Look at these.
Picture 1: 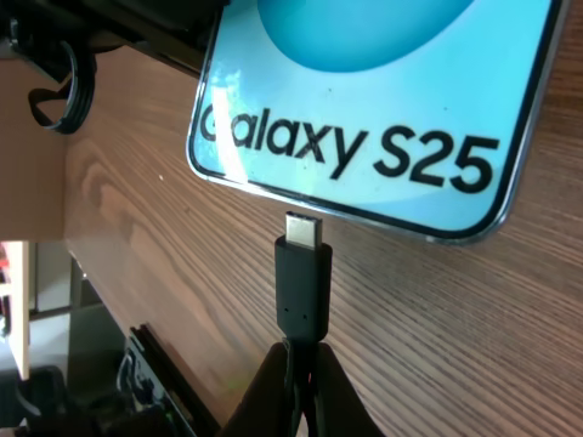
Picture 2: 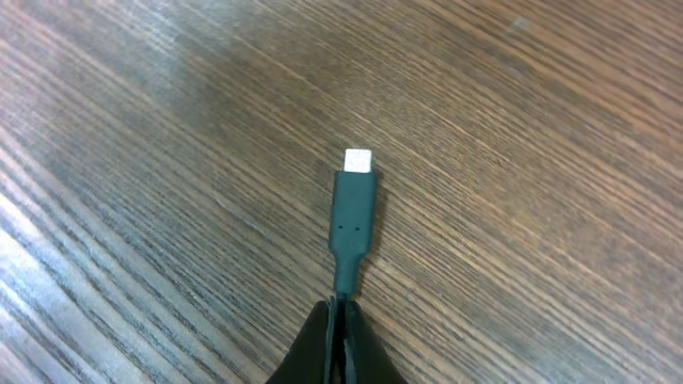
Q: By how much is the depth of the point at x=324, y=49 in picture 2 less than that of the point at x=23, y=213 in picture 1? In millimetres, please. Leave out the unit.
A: 615
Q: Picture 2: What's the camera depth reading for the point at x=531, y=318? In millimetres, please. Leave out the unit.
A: 99
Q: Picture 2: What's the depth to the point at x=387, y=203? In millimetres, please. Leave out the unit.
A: 107
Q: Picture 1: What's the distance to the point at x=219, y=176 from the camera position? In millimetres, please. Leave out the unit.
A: 88
